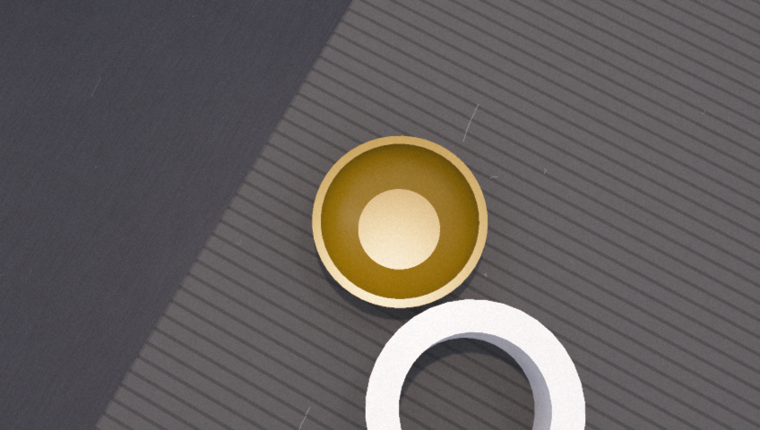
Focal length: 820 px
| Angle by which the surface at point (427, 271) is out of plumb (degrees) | 55 |
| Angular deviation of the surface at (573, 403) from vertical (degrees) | 90 |
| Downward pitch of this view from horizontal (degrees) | 78 |
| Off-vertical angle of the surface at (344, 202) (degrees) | 49 |
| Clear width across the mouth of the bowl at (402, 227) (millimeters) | 86 |
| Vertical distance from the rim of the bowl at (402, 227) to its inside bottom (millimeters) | 25 |
